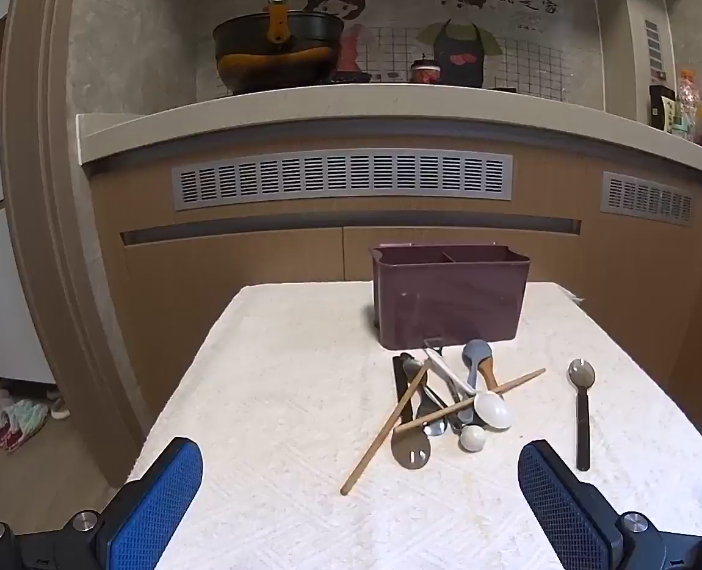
camera to point (349, 449) distance pls
a) 16.7 inches b) 11.2 inches c) 24.9 inches
-> b) 11.2 inches
Taking point (586, 494) as the closer one, how much farther is point (427, 331)?
a) 14.2 inches b) 9.2 inches
-> a) 14.2 inches
How far back from the lens is point (681, 330)?
a) 11.9 inches b) 25.9 inches
-> b) 25.9 inches
quick check: point (408, 339) or point (85, 313) closer to cam?
a) point (408, 339) b) point (85, 313)
-> a) point (408, 339)
At what distance from the camera does point (443, 140) appear?
a) 14.7 inches b) 22.6 inches
-> b) 22.6 inches
how far away is point (349, 449) from point (443, 140)
a) 10.6 inches b) 19.5 inches
-> b) 19.5 inches
Please determine how far apart point (586, 494) and point (408, 339) are.
a) 14.3 inches b) 29.4 inches c) 6.9 inches
-> a) 14.3 inches
